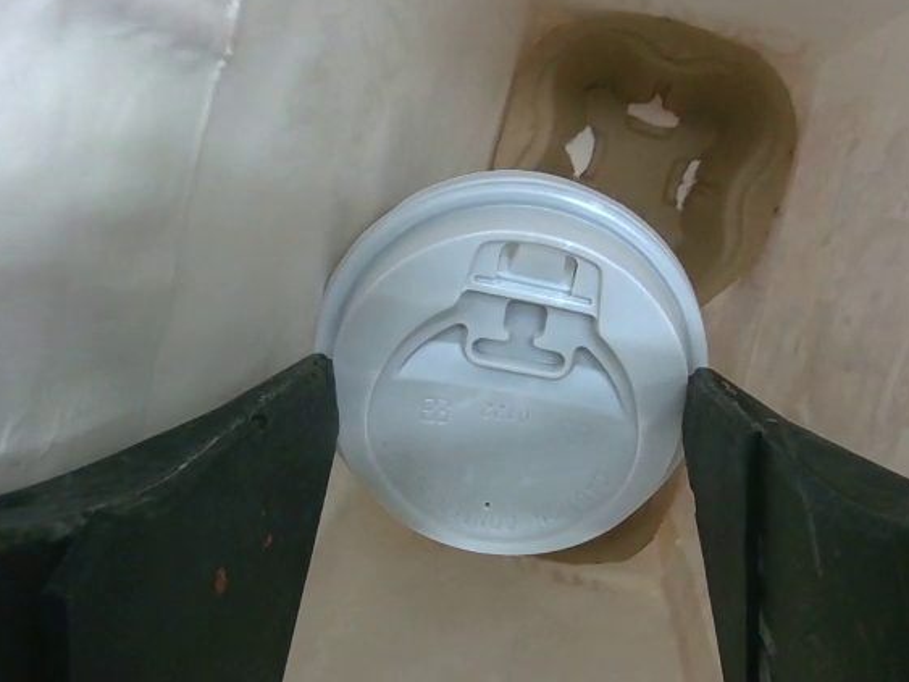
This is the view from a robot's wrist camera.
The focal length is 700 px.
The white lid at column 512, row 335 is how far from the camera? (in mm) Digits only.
142
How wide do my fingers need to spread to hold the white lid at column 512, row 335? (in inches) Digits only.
3.0
